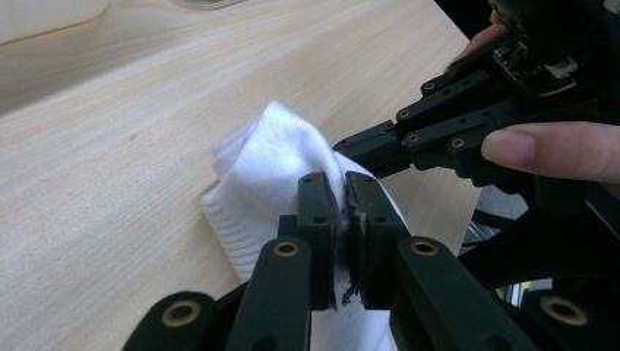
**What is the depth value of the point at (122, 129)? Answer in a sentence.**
It's roughly 150mm from the lens.

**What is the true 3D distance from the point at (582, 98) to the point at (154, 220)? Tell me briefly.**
roughly 179mm

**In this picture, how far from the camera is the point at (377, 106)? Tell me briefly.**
Roughly 257mm.

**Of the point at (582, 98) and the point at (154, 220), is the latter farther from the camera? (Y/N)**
Y

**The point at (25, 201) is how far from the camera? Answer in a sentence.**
It's roughly 121mm from the lens.

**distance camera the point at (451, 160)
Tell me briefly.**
147mm from the camera.

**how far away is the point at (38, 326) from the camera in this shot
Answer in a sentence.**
The camera is 109mm from the point at (38, 326).

